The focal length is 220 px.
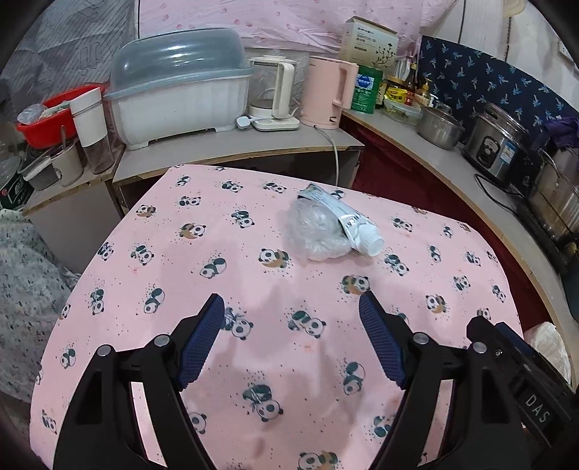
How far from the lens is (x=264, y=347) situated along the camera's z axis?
188 millimetres

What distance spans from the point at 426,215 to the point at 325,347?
31.3 centimetres

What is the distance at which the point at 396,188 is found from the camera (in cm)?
66.8

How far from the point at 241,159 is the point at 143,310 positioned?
1.330ft

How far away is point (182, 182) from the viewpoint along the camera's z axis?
14.01 inches

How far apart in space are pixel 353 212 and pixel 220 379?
0.753 ft

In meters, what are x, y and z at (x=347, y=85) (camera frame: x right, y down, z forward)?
(0.170, -0.440, 0.537)

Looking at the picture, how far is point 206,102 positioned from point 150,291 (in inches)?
18.71

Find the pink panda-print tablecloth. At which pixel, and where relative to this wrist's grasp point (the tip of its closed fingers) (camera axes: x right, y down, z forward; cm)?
(216, 253), offset (-8.9, -1.2, 12.9)

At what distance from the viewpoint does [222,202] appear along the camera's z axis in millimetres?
327

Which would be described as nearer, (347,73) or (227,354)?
(227,354)

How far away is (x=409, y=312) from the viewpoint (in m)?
0.23

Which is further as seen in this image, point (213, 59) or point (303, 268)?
point (213, 59)

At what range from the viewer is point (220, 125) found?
0.55 meters

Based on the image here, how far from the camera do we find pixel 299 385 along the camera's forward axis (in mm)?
165

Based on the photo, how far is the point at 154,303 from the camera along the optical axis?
0.20m

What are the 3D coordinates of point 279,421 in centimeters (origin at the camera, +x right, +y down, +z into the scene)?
(-0.9, 15.8, 13.9)

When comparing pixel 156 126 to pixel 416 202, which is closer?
pixel 156 126
